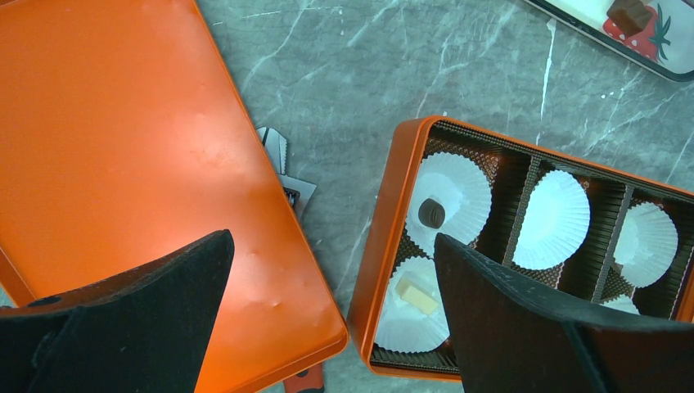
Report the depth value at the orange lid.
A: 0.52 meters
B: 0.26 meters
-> B
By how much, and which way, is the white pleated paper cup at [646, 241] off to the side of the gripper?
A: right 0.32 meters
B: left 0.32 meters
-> A
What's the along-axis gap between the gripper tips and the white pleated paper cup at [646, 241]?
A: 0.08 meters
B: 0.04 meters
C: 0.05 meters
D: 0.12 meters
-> D
